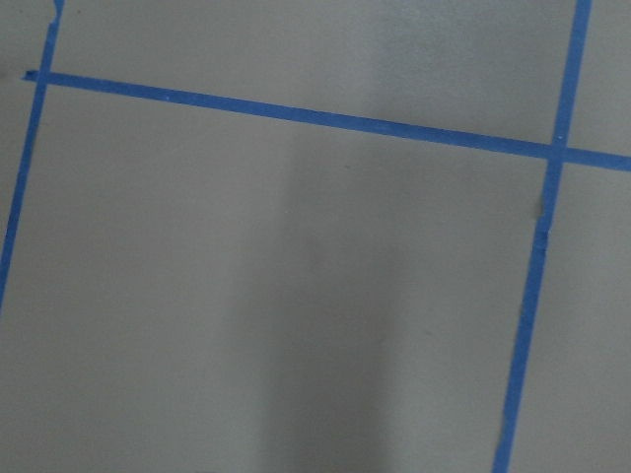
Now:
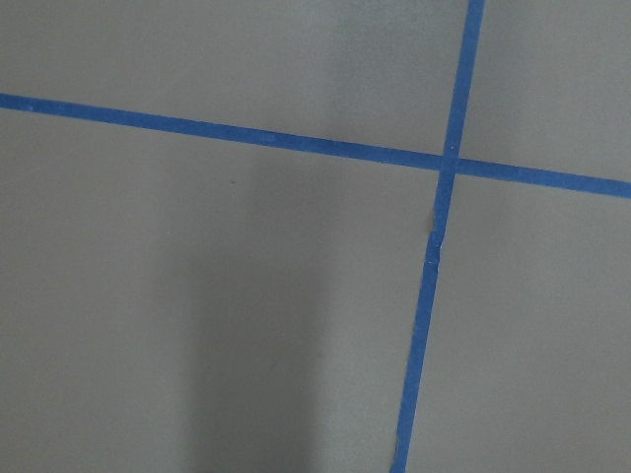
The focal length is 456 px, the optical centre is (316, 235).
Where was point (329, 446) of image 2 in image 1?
out of view
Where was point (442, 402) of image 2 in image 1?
out of view
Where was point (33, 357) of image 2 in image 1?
[259, 389]
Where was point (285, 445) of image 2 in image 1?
out of view
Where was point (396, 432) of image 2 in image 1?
out of view
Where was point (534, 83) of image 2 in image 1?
out of view
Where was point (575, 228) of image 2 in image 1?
out of view
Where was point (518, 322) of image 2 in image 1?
out of view
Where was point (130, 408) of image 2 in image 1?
[363, 443]
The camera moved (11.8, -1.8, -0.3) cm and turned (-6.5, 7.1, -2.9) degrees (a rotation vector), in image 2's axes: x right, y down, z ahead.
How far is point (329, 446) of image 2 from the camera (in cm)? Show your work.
Same point in image 1: out of view, so can't triangulate
Depth by eye ≈ 31.6 cm
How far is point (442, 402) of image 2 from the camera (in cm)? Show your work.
Same point in image 1: out of view, so can't triangulate
Depth by eye ≈ 31.0 cm
